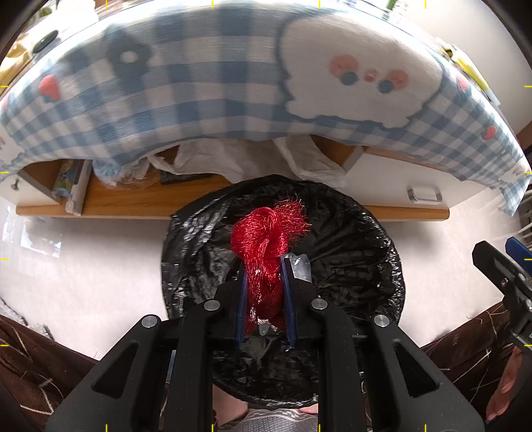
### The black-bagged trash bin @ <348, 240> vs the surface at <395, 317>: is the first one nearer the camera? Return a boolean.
False

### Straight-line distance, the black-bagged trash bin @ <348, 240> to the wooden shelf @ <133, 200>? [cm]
Around 37.3 cm.

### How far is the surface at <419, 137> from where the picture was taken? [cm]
Around 12.1 cm.

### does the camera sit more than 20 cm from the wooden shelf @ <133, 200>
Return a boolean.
True

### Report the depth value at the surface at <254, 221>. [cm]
Around 12.0 cm.

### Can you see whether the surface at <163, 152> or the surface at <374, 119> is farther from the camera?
The surface at <163, 152>.

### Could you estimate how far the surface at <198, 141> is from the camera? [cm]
Around 28.2 cm.

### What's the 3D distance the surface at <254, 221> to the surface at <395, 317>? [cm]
Around 23.4 cm.

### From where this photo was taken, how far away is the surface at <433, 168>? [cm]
Around 22.2 cm.

